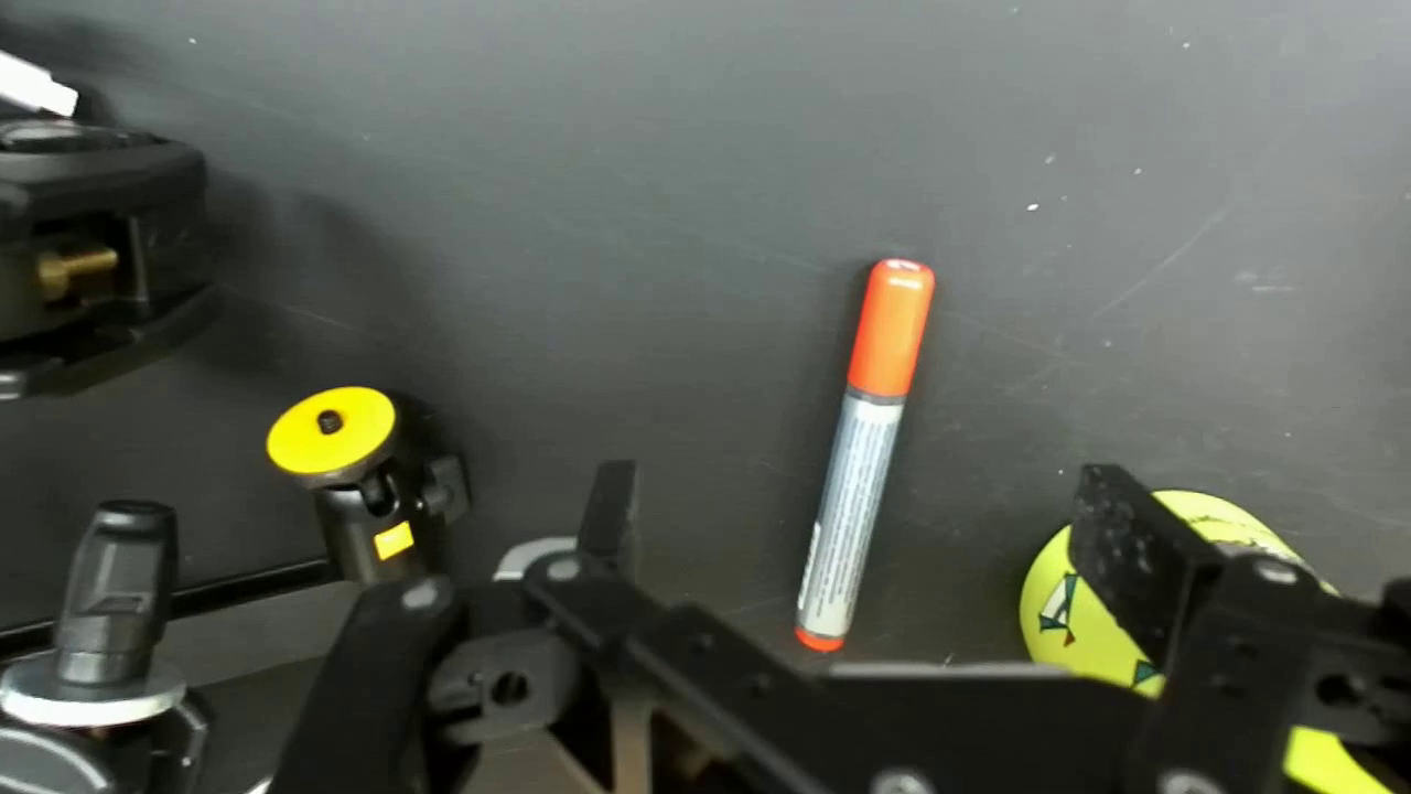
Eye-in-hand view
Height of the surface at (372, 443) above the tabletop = 4 centimetres
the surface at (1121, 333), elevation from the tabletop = 0 centimetres
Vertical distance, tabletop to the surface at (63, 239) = 7 centimetres
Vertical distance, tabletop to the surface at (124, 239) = 6 centimetres
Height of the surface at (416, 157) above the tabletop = 0 centimetres
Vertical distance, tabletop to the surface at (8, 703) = 11 centimetres
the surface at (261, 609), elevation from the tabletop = 5 centimetres
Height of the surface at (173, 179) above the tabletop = 5 centimetres
